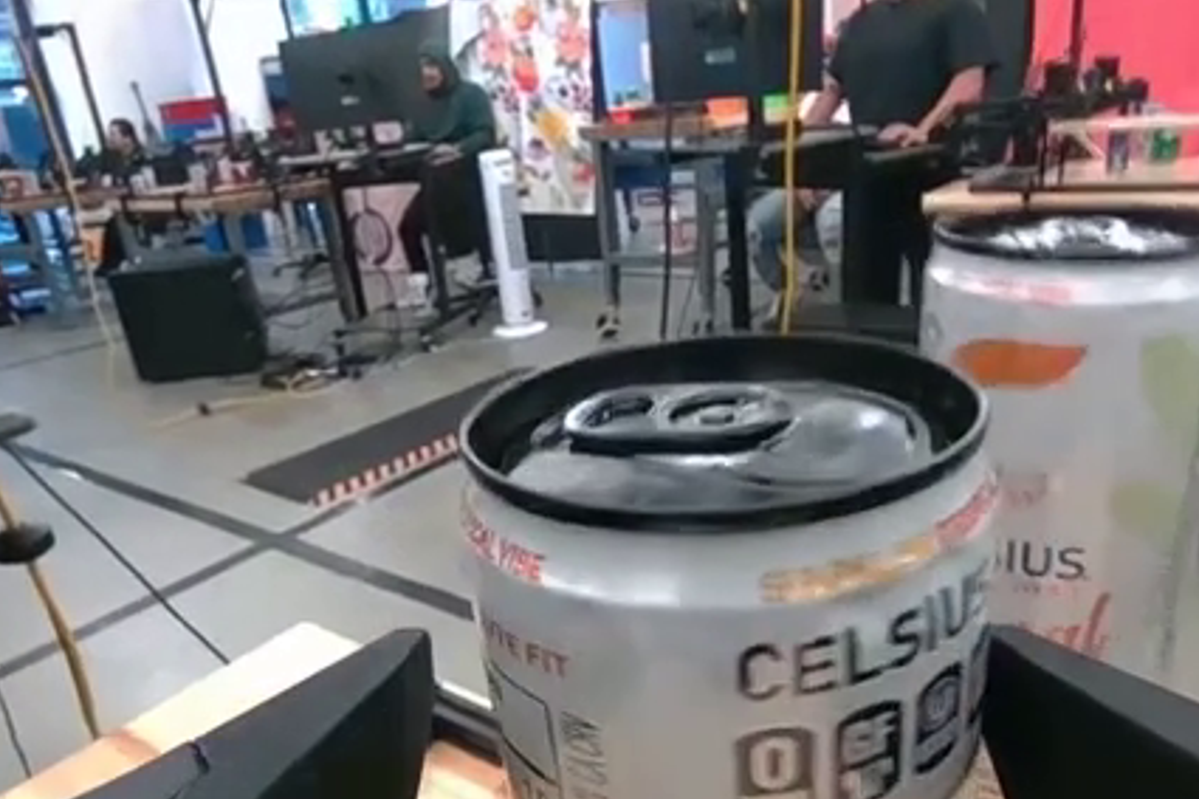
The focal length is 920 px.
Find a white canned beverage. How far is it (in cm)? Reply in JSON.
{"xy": [732, 495], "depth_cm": 8.1}
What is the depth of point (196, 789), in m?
0.065
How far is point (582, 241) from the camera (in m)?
5.510
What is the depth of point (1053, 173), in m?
2.334
